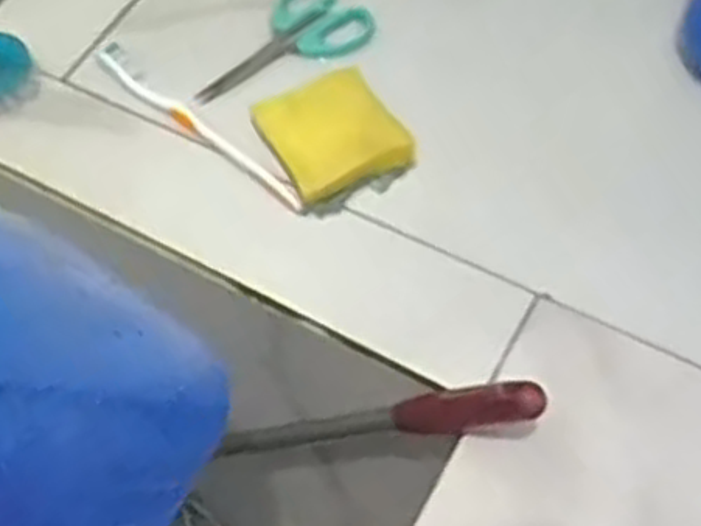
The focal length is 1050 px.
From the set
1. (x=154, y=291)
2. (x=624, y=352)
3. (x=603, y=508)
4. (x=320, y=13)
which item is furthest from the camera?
(x=320, y=13)

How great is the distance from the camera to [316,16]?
67.7 cm

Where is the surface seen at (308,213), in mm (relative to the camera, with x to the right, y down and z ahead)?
(-24, -28, 601)

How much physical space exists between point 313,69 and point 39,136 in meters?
0.171

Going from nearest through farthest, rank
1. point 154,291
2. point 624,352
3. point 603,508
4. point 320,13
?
1. point 603,508
2. point 624,352
3. point 154,291
4. point 320,13

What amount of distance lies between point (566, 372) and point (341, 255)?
0.148m

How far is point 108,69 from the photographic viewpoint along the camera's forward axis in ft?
2.147

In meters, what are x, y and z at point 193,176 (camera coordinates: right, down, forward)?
(-0.093, -0.051, 0.618)

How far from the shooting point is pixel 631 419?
0.527 m

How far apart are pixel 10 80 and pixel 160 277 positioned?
16.1 cm

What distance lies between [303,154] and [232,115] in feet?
0.202

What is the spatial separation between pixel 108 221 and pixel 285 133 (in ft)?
0.373

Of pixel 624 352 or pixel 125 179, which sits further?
pixel 125 179

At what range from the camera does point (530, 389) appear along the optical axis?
48.9cm

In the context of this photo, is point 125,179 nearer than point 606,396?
No

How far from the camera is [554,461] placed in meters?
0.514

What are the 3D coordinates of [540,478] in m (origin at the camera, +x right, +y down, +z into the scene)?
(0.092, 0.104, 0.512)

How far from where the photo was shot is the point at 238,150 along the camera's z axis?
2.027 ft

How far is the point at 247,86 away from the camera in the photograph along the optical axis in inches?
25.38

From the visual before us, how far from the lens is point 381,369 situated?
0.561 m

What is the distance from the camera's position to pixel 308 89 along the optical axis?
60.7cm

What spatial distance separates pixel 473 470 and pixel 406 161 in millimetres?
188

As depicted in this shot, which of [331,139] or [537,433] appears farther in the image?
[331,139]
